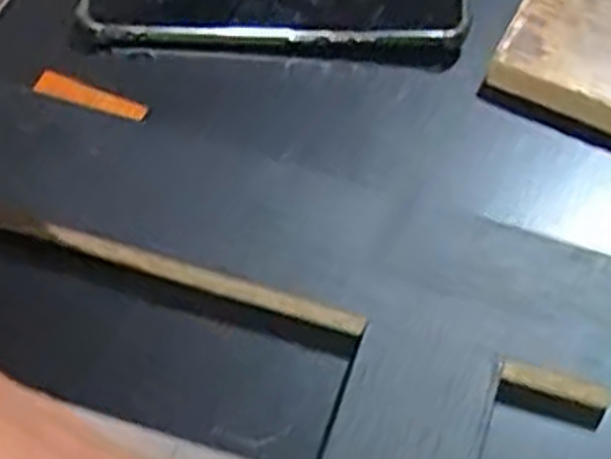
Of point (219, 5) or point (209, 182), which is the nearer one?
point (209, 182)

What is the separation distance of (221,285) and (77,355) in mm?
70

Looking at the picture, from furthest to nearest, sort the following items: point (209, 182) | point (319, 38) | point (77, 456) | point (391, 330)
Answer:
point (319, 38) → point (209, 182) → point (391, 330) → point (77, 456)

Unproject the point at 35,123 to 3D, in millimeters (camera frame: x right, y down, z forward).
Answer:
(-107, -42, 384)

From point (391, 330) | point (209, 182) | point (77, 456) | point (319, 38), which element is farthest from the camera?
point (319, 38)

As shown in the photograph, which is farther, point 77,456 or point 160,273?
point 160,273

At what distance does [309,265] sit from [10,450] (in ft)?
0.408

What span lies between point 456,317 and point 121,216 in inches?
5.41

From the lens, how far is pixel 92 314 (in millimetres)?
360

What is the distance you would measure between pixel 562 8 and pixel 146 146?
0.182m

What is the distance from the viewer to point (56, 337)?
0.368 meters

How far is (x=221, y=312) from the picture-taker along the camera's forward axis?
1.140ft

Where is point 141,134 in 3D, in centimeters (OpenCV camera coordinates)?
(-6.4, -3.7, 37.5)

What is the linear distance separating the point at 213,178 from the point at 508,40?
137 millimetres

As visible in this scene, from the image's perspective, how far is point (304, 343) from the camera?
1.122 feet

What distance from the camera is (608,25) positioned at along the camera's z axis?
0.394 m

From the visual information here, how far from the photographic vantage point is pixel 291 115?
0.384 meters

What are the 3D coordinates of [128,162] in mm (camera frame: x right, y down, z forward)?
(-69, -26, 375)

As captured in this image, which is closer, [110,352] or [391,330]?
[391,330]

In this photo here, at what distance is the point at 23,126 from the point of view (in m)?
0.384

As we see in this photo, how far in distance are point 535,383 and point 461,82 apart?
14.2 centimetres

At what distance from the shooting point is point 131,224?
37.1 cm

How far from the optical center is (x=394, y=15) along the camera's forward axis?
402 millimetres
